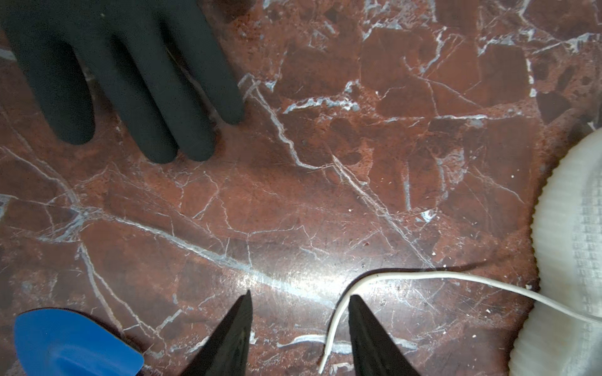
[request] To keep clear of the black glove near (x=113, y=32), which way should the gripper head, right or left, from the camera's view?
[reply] Right.
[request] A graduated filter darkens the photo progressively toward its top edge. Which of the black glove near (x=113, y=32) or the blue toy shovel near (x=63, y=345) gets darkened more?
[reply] The black glove.
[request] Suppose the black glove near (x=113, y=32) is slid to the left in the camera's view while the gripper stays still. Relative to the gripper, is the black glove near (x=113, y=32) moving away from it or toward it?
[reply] Away from it.
